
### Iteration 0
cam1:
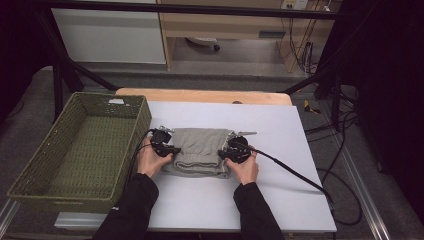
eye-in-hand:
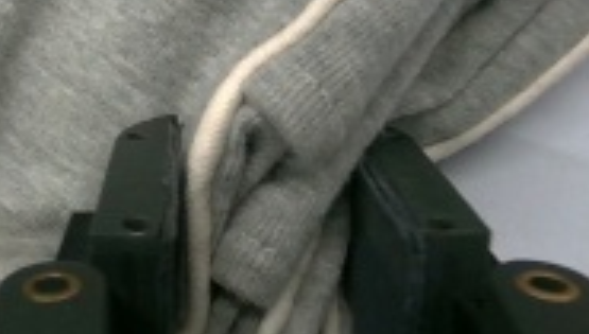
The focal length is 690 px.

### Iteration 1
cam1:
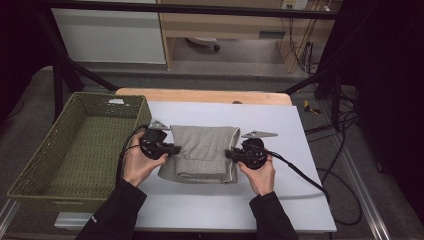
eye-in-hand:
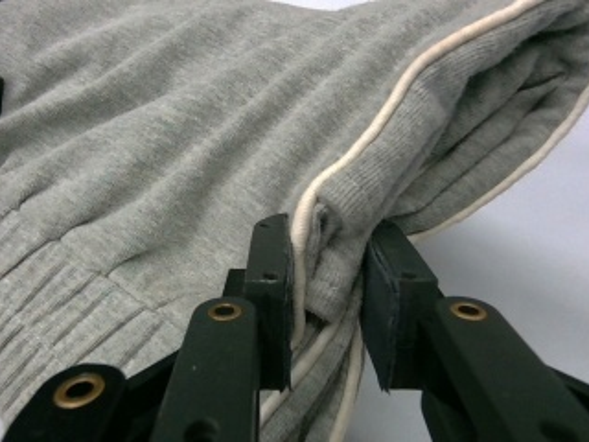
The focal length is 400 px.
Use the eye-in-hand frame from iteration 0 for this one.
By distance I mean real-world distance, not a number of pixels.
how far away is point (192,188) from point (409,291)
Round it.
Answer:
1 inch
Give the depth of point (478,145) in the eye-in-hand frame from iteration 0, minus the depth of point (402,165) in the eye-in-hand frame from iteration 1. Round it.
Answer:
1 inch
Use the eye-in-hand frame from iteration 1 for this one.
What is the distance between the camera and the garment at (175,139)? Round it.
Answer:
5 inches
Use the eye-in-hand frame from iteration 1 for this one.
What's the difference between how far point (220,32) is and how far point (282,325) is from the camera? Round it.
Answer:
3 inches
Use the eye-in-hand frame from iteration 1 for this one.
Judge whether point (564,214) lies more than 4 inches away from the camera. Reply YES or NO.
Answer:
YES
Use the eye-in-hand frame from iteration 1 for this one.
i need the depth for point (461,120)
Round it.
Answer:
3 inches
